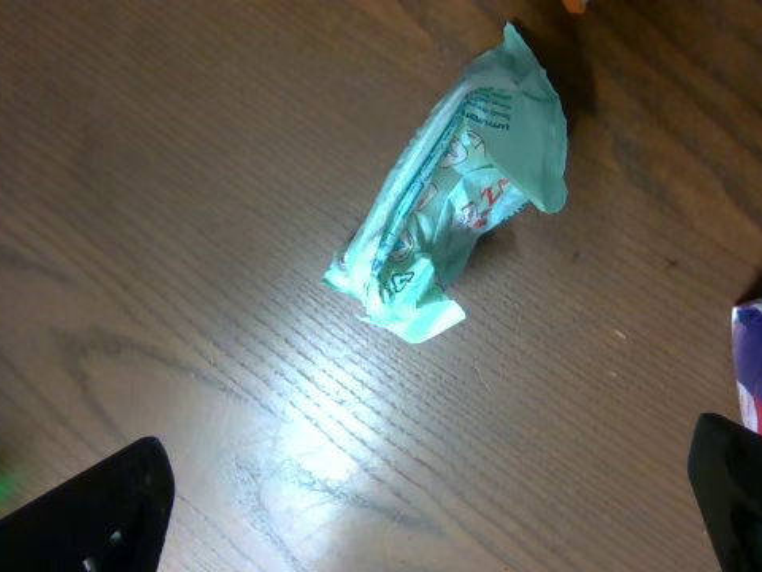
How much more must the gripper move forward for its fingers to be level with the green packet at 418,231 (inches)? About 4.0 inches along the axis.
